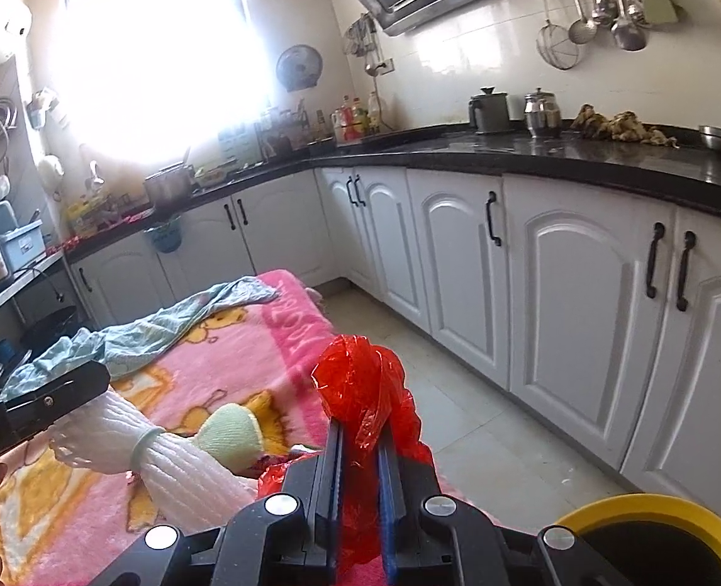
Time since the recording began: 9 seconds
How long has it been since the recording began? It has been 9 seconds since the recording began.
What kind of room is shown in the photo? A kitchen
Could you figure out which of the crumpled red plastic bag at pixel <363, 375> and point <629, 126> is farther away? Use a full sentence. Out of the crumpled red plastic bag at pixel <363, 375> and point <629, 126>, the one further from the camera is point <629, 126>.
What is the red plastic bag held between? The gripper's dark jaws
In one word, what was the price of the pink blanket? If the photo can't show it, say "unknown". Unknown
